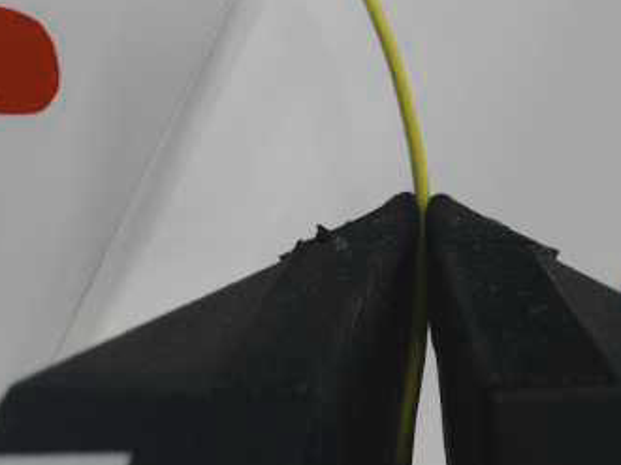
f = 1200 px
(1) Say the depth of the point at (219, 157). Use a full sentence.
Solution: From the lens, the point at (219, 157) is about 8.0in away.
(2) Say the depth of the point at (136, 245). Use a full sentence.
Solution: From the lens, the point at (136, 245) is about 7.9in away.
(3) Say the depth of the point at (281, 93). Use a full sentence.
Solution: From the lens, the point at (281, 93) is about 8.0in away.
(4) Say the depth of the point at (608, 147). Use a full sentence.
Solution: From the lens, the point at (608, 147) is about 8.3in away.
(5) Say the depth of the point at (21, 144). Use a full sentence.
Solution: From the lens, the point at (21, 144) is about 7.1in away.
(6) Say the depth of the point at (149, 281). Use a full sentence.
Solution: From the lens, the point at (149, 281) is about 8.0in away.
